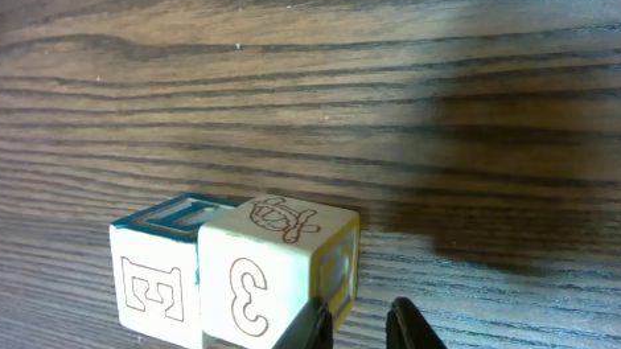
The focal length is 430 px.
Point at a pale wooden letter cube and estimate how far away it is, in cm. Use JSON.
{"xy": [279, 245], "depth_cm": 9.4}
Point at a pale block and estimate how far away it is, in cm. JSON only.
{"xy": [153, 235], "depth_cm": 10.7}
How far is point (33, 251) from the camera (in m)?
0.178
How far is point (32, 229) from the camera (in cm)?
17.5
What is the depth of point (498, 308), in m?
0.109
